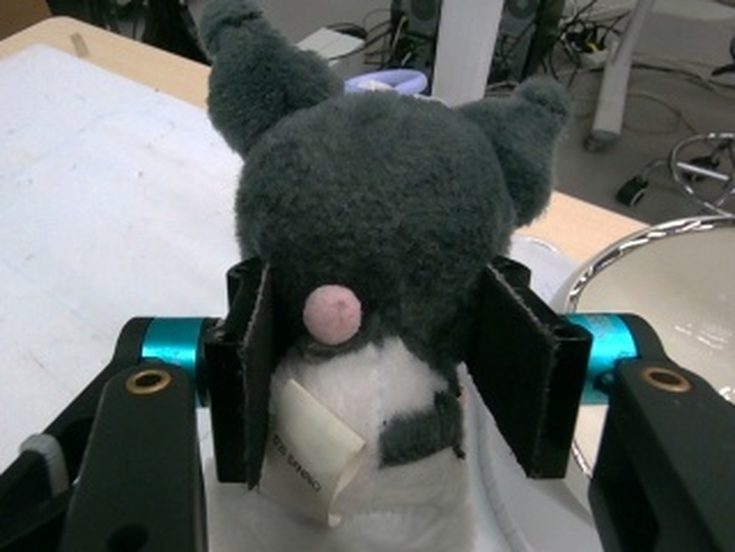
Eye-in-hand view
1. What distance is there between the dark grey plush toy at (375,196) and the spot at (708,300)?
Close to 20.5cm.
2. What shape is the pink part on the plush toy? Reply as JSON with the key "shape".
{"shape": "round"}
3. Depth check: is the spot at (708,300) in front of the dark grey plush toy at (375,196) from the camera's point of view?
no
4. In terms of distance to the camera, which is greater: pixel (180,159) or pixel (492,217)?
I'd go with pixel (180,159).
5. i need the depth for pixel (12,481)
Approximately 5.7cm.
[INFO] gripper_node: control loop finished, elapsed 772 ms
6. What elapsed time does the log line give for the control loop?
772 ms
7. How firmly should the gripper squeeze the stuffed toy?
Gently, since it's soft
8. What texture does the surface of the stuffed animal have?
Soft and fuzzy
